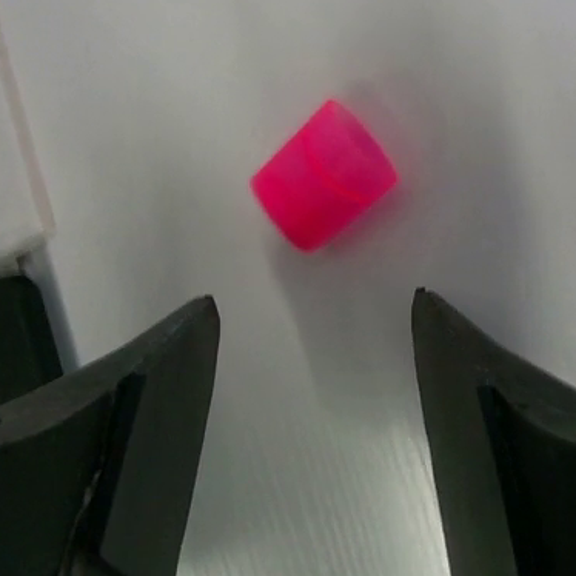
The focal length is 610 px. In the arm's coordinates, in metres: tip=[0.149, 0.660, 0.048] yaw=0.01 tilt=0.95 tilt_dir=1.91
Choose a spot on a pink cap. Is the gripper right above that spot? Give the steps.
Pink cap: at (322, 176)
Spot straight below the gripper: (339, 301)
Gap right in the picture ≈ 0.003 m
Gap up in the picture ≈ 0.032 m
Picture right, in the arm's axes = (cos(yaw), sin(yaw)) = (cos(0.01), sin(0.01)) = (1.000, 0.010)
Picture up, in the arm's axes = (-sin(yaw), cos(yaw)) = (-0.010, 1.000)
Move = gap right × picture right + gap up × picture up = 0.003 × (1.000, 0.010) + 0.032 × (-0.010, 1.000) = (0.003, 0.032) m
New position = tip + move = (0.149, 0.660) + (0.003, 0.032) = (0.152, 0.692) m
Distance to move = √(0.003² + 0.032²) = 0.032 m
Lined up (within 0.02 m)? 0.032 ≥ 0.02, so no
